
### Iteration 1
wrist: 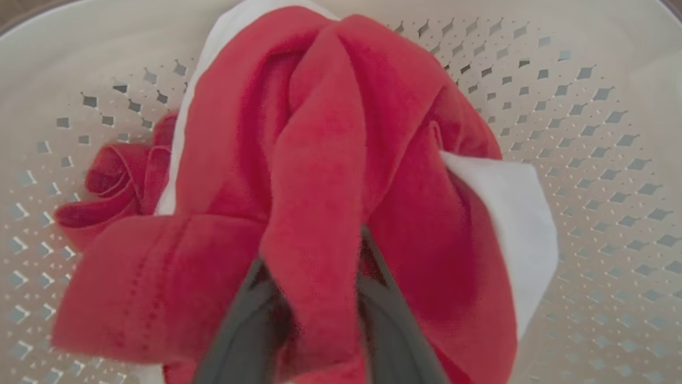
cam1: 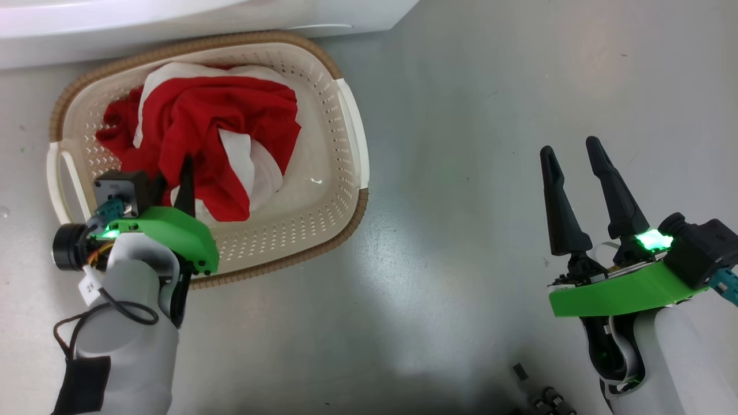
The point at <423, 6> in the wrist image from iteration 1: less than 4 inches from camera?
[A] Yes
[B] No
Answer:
B

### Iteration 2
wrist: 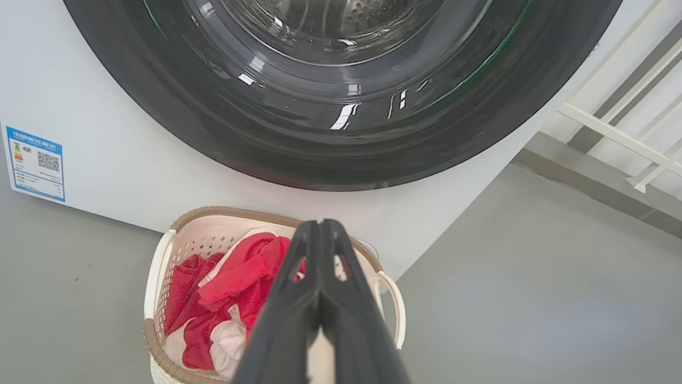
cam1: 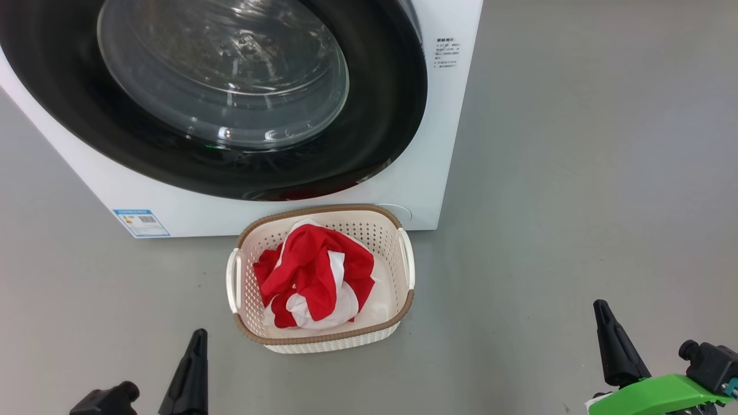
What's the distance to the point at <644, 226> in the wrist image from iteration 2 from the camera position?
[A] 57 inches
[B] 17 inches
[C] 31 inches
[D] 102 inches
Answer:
A
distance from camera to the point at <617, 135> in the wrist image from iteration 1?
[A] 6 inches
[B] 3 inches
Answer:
A
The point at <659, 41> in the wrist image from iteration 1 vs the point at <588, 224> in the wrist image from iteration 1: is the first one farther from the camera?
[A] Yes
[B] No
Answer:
B
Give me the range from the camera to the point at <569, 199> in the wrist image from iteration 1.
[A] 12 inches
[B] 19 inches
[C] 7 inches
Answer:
C
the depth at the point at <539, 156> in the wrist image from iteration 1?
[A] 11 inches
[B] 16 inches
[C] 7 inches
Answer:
C
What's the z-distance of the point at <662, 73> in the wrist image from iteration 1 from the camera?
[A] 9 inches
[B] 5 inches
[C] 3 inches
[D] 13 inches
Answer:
B
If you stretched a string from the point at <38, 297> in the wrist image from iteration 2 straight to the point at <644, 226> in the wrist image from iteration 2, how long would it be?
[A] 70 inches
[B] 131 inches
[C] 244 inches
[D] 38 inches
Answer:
A
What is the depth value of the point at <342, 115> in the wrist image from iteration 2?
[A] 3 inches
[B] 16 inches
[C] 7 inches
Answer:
B
